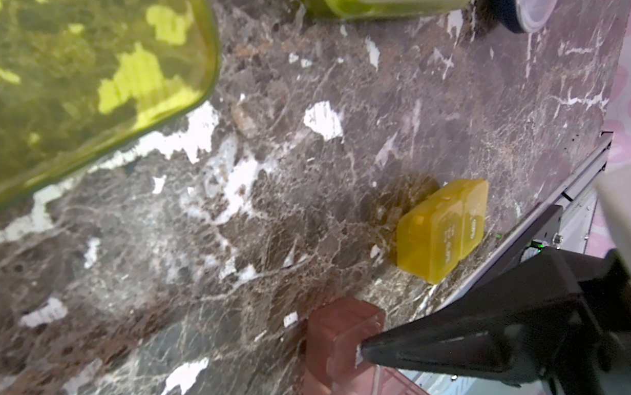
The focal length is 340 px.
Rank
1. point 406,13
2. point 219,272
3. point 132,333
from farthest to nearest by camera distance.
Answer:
point 406,13 → point 219,272 → point 132,333

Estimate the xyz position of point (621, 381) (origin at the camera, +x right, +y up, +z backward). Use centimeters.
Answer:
(9.1, -5.3, -11.8)

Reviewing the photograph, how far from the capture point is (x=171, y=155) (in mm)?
103

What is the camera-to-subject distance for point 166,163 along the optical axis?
10.2 centimetres

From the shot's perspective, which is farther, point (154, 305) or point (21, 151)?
point (154, 305)

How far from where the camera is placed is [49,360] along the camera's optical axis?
0.083 metres

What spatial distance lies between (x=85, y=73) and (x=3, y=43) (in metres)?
0.017

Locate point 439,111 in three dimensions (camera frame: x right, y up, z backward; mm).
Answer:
(67, 44, -218)

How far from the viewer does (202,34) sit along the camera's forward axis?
0.342 feet

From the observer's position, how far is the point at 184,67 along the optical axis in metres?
0.101

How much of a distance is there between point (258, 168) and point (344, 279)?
81 millimetres

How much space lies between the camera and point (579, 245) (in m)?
0.600

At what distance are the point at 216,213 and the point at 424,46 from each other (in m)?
0.138

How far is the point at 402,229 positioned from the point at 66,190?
168 mm

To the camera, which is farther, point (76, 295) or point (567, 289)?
point (567, 289)

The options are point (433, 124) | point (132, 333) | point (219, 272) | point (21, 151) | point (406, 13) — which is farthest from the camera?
point (433, 124)

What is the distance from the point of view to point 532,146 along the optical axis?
0.353 m

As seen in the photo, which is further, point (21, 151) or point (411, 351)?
point (411, 351)

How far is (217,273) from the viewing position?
0.122 meters

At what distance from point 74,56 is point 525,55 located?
304 mm

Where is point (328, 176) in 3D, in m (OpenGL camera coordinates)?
(0.004, 0.008, -0.158)

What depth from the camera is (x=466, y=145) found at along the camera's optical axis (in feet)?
0.833

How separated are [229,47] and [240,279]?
0.253 feet
